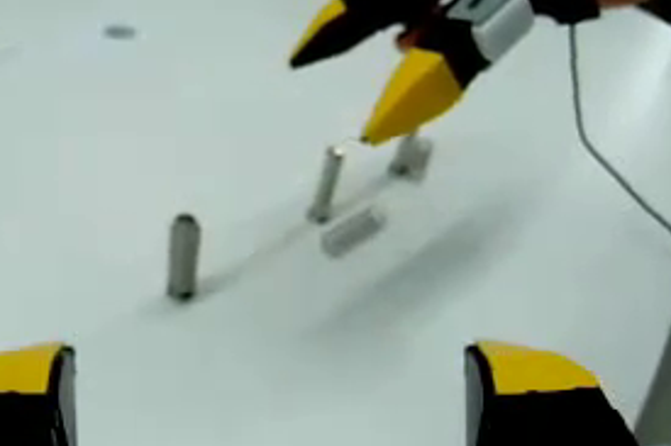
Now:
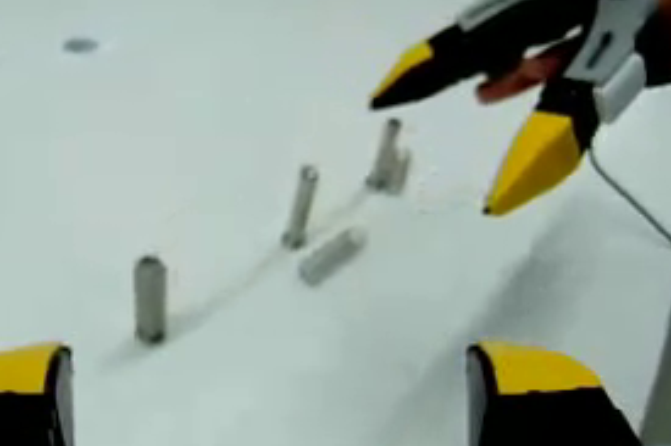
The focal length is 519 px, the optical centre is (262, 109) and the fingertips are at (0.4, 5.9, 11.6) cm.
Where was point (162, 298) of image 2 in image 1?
[194, 259]
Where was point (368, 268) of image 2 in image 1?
[388, 246]
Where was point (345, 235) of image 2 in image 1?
[366, 213]
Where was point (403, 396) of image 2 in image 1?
[418, 367]
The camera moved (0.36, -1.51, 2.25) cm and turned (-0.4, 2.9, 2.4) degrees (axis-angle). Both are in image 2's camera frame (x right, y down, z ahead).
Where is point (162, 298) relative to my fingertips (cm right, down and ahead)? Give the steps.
In image 1: (194, 259)
Lens distortion: too large to triangulate
Depth ≈ 23.3 cm
Right of the camera ≈ -4.8 cm
Down from the camera ≈ 9.0 cm
From the fingertips = (right, down, depth) − fingertips = (-4.8, 9.0, 23.3) − (0.4, 5.9, 11.6) = (-5.2, 3.1, 11.7) cm
Between the fingers? no
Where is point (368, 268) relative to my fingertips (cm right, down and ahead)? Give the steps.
In image 1: (388, 246)
Lens distortion: too large to triangulate
Depth ≈ 31.5 cm
Right of the camera ≈ 6.8 cm
Down from the camera ≈ 10.2 cm
From the fingertips = (right, down, depth) − fingertips = (6.8, 10.2, 31.5) − (0.4, 5.9, 11.6) = (6.4, 4.3, 19.9) cm
Between the fingers? no
